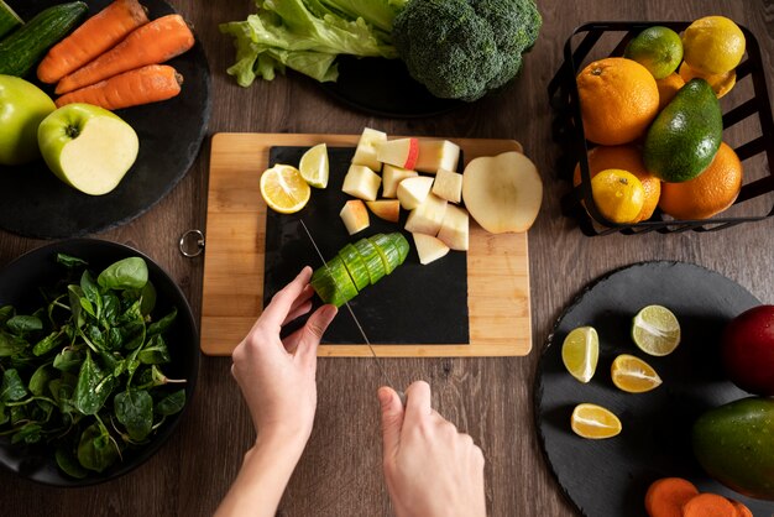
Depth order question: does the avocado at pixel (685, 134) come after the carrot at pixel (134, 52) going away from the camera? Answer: Nope
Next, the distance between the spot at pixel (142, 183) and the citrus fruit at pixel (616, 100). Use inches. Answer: 18.0 in
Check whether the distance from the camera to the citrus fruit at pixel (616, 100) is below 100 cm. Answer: Yep
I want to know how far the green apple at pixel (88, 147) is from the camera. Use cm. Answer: 69.5 cm
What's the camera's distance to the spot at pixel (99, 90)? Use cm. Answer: 74.3 cm
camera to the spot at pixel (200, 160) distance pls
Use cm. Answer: 76.1 cm
